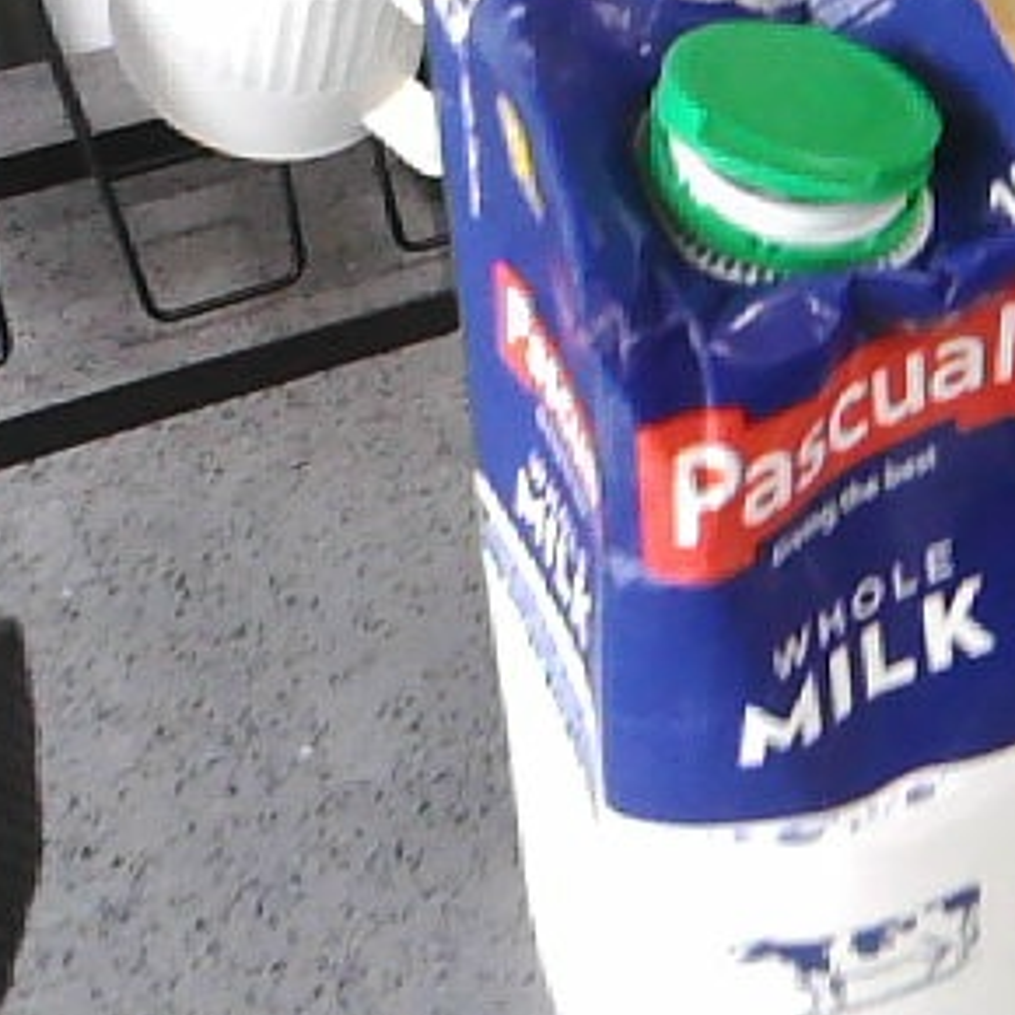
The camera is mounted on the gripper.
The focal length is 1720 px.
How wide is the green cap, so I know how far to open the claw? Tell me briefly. Approximately 3.0 cm.
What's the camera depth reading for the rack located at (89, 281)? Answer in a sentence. It's about 48.9 cm away.
